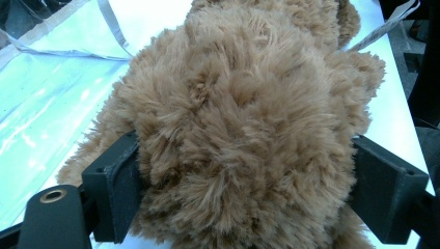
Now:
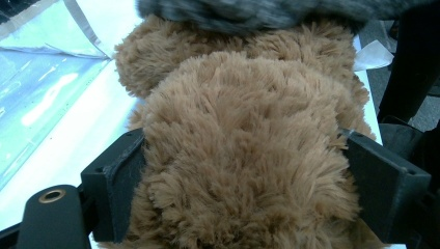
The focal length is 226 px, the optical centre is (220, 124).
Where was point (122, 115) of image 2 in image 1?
hidden
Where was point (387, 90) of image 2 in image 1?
[416, 93]
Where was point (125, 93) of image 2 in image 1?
hidden
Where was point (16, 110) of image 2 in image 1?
[50, 111]
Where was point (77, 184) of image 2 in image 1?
hidden
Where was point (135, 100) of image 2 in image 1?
hidden
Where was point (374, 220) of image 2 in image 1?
on the gripper
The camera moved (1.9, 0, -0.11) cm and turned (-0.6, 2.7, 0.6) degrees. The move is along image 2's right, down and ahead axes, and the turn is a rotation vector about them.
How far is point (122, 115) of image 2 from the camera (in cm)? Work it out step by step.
Match in image 1: hidden, so can't triangulate
Estimated depth: about 23.4 cm
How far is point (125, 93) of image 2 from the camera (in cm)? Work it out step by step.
Match in image 1: hidden, so can't triangulate
Estimated depth: about 25.3 cm
